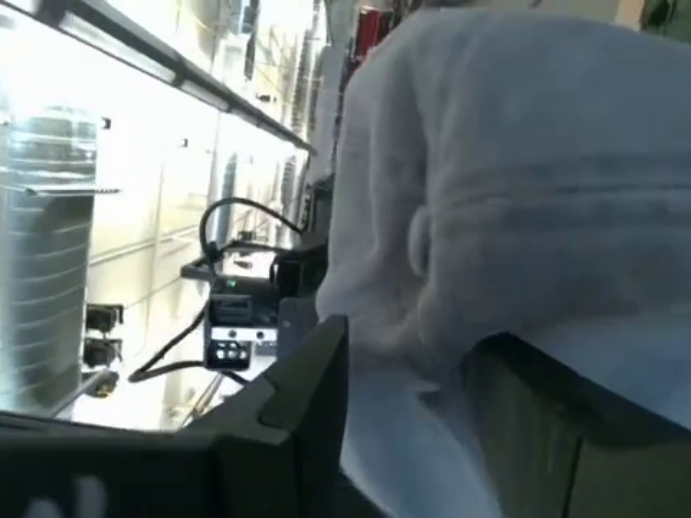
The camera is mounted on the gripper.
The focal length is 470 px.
What's the distance from my viewpoint to the point at [64, 88]? Roughly is fine.
About 3.1 m.

Let me know the depth of the point at [517, 30]. Roughly is fine.
I'd estimate 0.1 m.

The point at [333, 432] or the point at [52, 111], which one's closer?
The point at [333, 432].

